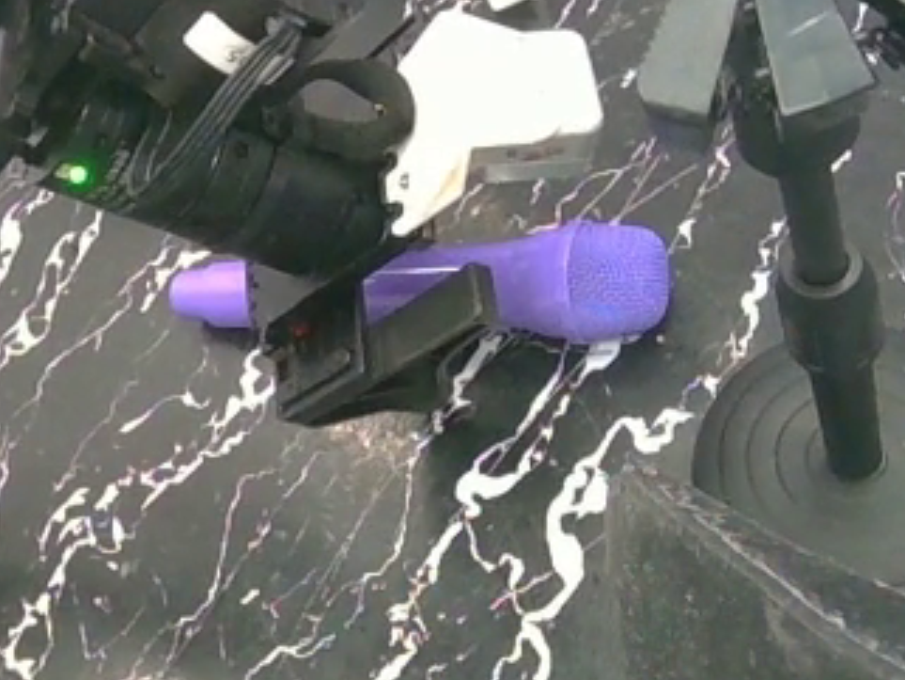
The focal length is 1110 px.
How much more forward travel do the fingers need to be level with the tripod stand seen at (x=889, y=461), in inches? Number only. 4.9
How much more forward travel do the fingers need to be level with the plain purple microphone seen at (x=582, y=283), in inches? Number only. 8.1
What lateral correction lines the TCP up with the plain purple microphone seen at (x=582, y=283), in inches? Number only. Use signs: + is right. +4.2
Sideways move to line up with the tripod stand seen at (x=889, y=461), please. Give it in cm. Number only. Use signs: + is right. +19.5
